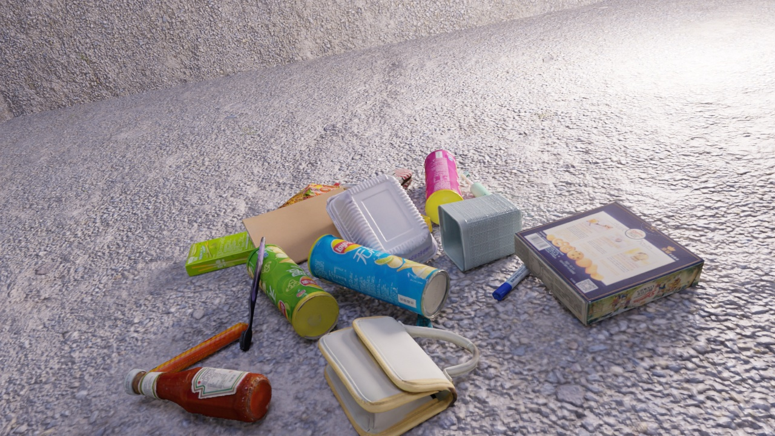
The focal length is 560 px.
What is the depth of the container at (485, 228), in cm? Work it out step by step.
Opposite edges: (440, 228), (521, 228)
Real size parallel to the image plane ≈ 13.2 cm
Size in the image = 521 − 440 = 81 px
Distance = focal length × real size ÷ size in the image = 560 × 13.2 ÷ 81 = 91.3 cm
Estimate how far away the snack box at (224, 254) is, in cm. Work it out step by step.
Opposite edges: (185, 263), (255, 246)
Real size parallel to the image plane ≈ 13.8 cm
Size in the image = √((255 − 185)² + (263 − 246)²) = 72 px
Distance = focal length × real size ÷ size in the image = 560 × 13.8 ÷ 72 = 107.3 cm
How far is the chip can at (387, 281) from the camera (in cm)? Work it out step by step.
Opposite edges: (311, 248), (446, 298)
Real size parallel to the image plane ≈ 21.0 cm
Size in the image = √((446 − 311)² + (298 − 248)²) = 144 px
Distance = focal length × real size ÷ size in the image = 560 × 21.0 ÷ 144 = 81.7 cm
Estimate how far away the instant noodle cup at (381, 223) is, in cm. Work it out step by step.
Opposite edges: (378, 175), (425, 262)
Real size parallel to the image plane ≈ 16.1 cm
Size in the image = √((425 − 378)² + (262 − 175)²) = 99 px
Distance = focal length × real size ÷ size in the image = 560 × 16.1 ÷ 99 = 91.1 cm
